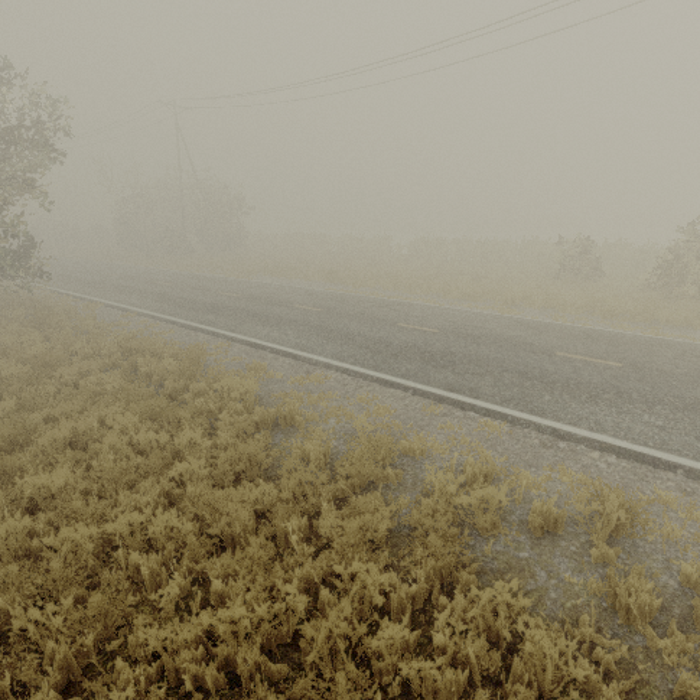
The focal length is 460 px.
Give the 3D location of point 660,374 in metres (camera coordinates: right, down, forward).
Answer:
(6.73, 0.53, 9.71)

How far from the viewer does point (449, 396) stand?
9.39 metres

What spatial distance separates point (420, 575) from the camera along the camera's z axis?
491cm

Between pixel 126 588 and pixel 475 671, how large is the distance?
3.58 meters

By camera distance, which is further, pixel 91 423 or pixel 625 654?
pixel 91 423

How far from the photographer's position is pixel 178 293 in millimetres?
21258

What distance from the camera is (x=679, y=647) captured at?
4.01 metres

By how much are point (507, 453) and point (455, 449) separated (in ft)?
2.75

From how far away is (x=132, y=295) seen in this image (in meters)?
21.5

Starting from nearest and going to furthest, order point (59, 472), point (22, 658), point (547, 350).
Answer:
1. point (22, 658)
2. point (59, 472)
3. point (547, 350)

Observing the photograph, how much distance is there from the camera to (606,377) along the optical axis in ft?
31.8

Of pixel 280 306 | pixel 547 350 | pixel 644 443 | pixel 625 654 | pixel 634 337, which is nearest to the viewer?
pixel 625 654

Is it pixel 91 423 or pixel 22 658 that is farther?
pixel 91 423

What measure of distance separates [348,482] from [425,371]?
4.66m

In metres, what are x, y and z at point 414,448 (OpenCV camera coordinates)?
(1.05, 1.58, 7.35)

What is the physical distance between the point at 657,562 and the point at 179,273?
91.5ft

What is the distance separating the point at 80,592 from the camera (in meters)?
5.15

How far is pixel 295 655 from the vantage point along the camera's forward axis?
4446 mm

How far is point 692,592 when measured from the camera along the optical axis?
4646 millimetres

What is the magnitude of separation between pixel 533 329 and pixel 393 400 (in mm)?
6288

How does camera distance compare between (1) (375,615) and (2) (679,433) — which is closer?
(1) (375,615)

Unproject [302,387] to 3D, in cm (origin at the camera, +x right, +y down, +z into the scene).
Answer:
(-106, 86, 1056)
